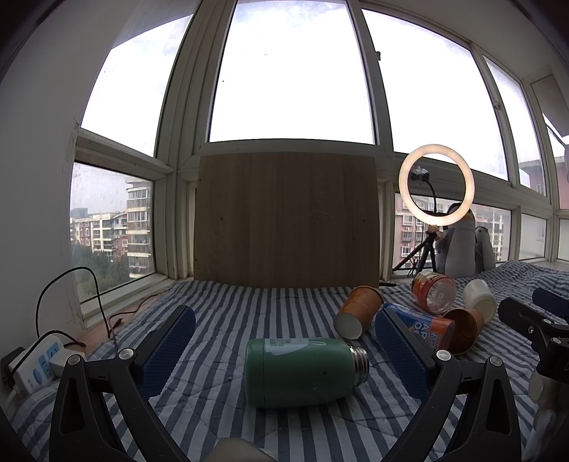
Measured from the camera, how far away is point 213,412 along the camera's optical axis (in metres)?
0.160

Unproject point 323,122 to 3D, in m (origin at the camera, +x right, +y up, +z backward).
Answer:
(0.132, 0.409, -0.659)

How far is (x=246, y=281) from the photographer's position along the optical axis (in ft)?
1.985

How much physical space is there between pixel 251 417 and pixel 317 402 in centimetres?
6.5

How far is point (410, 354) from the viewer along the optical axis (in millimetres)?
69

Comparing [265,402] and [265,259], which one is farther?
[265,259]

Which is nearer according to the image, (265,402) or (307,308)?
(265,402)

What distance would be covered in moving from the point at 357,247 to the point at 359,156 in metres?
0.279

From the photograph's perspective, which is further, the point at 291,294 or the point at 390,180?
the point at 390,180

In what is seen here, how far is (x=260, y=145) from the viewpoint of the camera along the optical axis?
0.643m

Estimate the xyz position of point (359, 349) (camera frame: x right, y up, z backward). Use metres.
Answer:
(0.079, -0.113, -0.204)

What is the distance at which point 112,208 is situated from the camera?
0.427 meters

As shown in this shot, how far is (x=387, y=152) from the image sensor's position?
2.087ft

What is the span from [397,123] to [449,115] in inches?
13.05

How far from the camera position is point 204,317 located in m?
0.384

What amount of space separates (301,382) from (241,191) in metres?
0.541

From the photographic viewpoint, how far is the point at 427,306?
0.368 metres
